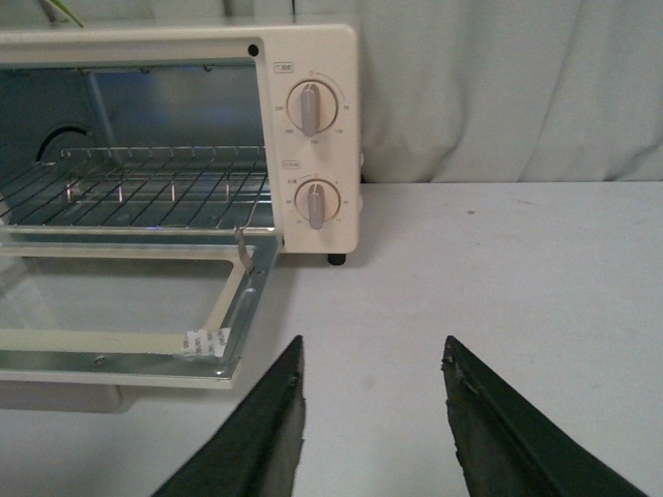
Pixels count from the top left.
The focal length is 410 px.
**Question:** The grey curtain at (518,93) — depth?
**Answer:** The camera is 471 millimeters from the grey curtain at (518,93).

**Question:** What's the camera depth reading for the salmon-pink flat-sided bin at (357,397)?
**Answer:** The camera can't see the salmon-pink flat-sided bin from here.

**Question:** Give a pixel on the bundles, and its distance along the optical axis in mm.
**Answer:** I don't see any bundles in this image.

